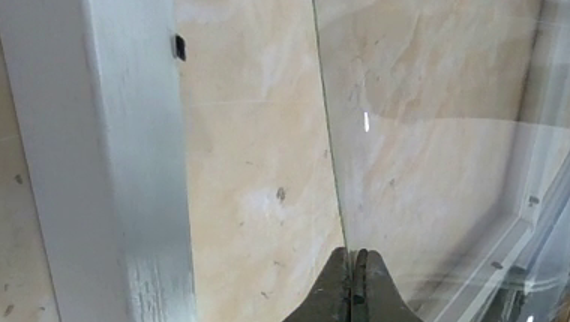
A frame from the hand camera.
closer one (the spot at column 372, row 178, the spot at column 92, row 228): the spot at column 92, row 228
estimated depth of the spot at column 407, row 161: 28 cm
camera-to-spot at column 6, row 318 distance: 14 cm
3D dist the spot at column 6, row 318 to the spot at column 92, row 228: 3 cm
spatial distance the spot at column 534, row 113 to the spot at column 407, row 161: 16 cm
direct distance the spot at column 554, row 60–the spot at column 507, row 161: 7 cm
